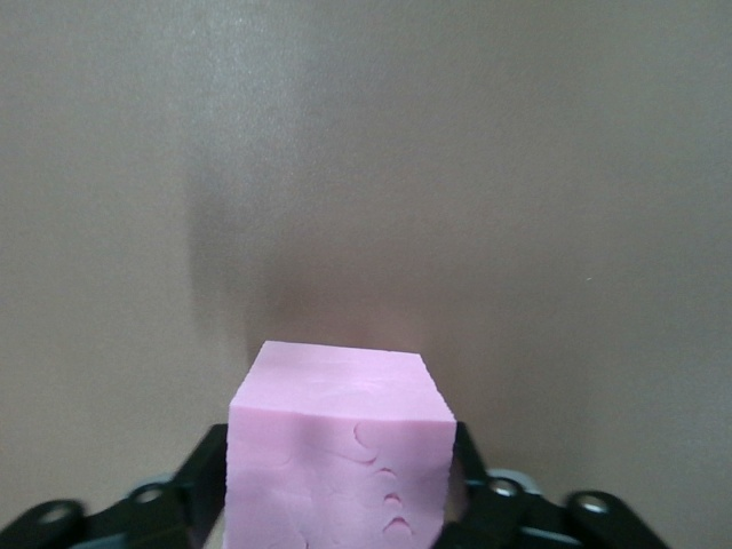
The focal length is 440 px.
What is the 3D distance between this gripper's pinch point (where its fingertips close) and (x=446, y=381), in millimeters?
49

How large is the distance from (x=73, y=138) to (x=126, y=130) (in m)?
0.020

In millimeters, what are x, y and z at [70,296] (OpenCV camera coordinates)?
(-116, 8, 170)

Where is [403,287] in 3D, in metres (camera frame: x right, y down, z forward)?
(0.014, 0.004, 0.175)

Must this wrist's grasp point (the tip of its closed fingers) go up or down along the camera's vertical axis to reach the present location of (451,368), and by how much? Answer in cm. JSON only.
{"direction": "up", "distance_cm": 2.2}

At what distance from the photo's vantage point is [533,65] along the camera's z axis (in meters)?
0.165

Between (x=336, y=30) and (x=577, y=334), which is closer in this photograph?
(x=336, y=30)

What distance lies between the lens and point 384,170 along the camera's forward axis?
168 mm

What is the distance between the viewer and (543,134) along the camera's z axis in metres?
0.169

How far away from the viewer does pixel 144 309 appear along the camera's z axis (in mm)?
172

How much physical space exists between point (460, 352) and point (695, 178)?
0.116 meters

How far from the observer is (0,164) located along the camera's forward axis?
16.2 cm

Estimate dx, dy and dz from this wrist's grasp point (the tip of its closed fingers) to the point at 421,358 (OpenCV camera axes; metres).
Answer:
(0.032, -0.026, 0.016)

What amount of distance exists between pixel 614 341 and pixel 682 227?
5.3cm

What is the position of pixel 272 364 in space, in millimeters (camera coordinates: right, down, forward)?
(-30, 28, 140)

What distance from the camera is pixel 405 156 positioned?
168 mm

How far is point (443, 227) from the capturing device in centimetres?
17.2

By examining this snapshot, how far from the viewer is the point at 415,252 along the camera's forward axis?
0.568ft

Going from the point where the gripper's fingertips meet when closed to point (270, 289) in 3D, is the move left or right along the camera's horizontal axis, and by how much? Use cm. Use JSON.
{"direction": "left", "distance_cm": 2.8}

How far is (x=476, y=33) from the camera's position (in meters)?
0.162

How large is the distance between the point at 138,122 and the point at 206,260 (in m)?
0.056

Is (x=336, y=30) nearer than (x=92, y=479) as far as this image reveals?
Yes

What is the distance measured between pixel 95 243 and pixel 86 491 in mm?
104

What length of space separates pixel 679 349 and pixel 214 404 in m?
0.195
